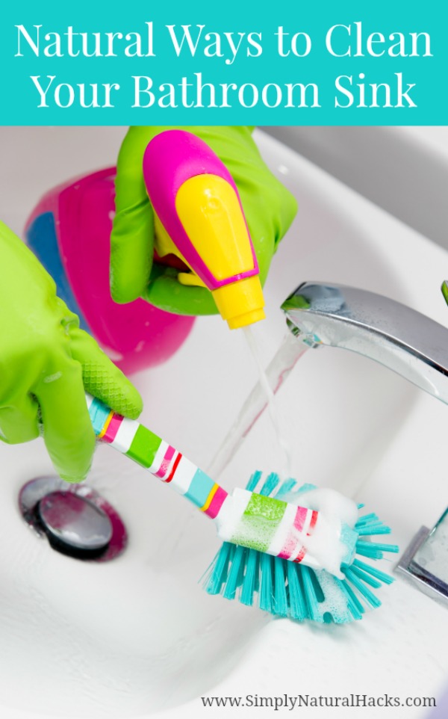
1. Which one is closer up, point <40, 239> or the striped brush handle located at <211, 498>?
striped brush handle located at <211, 498>
2. Which one is closer up, the scrub brush located at <263, 534> or the drain stopper?
scrub brush
3. Which one is closer up, the cleaning bottle located at <203, 223> or the pink container?
cleaning bottle
4. Which one is closer up, point <144, 503> or the green rubber glove located at <140, 218>?
green rubber glove located at <140, 218>
5. Which one is closer up, point <39, 397> or point <96, 551>?
point <39, 397>
